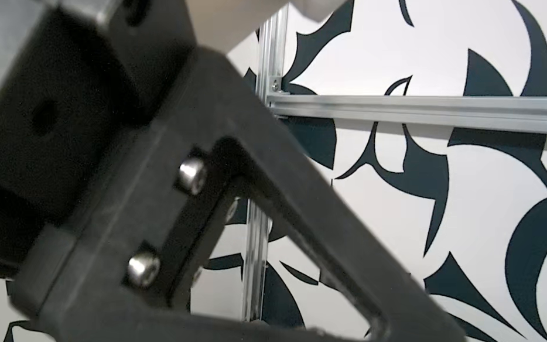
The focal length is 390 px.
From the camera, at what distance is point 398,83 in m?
0.592

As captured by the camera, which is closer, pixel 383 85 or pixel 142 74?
pixel 142 74

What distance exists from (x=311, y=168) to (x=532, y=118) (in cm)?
43.9

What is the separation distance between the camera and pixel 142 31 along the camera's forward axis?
0.070 meters

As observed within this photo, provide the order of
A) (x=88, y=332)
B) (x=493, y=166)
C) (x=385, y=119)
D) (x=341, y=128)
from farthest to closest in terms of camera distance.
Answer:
(x=341, y=128) → (x=385, y=119) → (x=493, y=166) → (x=88, y=332)

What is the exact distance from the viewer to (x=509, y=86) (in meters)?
0.498

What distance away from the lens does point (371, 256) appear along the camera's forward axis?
8.6cm

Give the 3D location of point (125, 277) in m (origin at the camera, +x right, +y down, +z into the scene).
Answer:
(-0.030, 0.020, 0.073)

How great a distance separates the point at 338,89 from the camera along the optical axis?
26.28 inches

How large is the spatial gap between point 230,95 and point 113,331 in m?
0.052

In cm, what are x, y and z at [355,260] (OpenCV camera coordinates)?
(1.6, 1.8, 8.5)

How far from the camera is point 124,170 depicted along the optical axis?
0.255ft

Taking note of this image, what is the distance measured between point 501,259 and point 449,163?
11.9 cm

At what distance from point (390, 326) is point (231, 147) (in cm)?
4.7

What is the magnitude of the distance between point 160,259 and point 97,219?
0.015 meters

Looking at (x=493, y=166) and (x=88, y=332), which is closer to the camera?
(x=88, y=332)

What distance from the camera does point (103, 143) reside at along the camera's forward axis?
0.078m

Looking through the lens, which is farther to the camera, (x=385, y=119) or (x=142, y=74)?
(x=385, y=119)

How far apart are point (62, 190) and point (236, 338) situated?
0.045 metres

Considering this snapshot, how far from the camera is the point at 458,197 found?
0.540m

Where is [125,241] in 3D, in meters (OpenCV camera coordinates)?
(-0.030, 0.013, 0.074)

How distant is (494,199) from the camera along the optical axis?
1.677ft

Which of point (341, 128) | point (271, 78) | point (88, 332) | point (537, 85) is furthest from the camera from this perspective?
point (271, 78)
